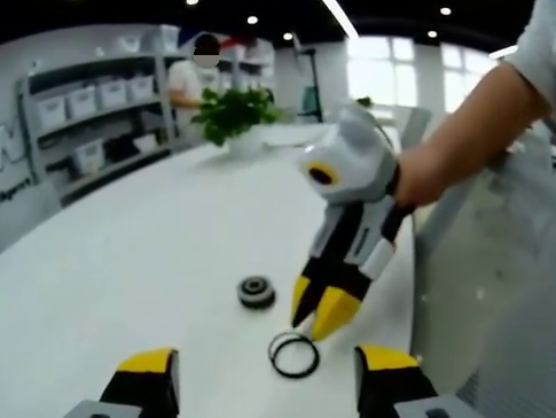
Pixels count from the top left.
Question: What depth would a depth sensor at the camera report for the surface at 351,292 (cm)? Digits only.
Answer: 17.5

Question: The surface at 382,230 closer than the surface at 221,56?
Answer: Yes.

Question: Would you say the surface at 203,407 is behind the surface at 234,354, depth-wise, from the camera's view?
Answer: No.

